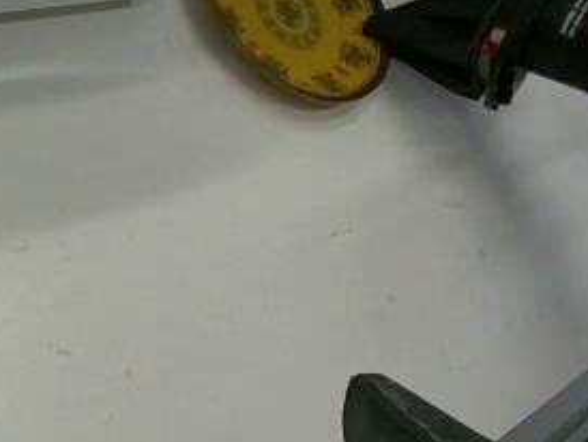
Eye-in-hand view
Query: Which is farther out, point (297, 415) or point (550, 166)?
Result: point (550, 166)
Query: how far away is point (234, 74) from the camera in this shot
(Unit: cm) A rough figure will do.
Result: 52
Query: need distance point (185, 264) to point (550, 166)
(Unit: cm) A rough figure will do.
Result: 36
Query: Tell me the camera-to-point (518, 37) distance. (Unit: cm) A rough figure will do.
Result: 55
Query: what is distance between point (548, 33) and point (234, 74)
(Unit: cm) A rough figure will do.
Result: 19
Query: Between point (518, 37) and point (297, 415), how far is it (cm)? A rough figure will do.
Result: 27
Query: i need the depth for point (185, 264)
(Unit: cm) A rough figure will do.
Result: 44
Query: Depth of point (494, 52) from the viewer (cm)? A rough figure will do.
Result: 55
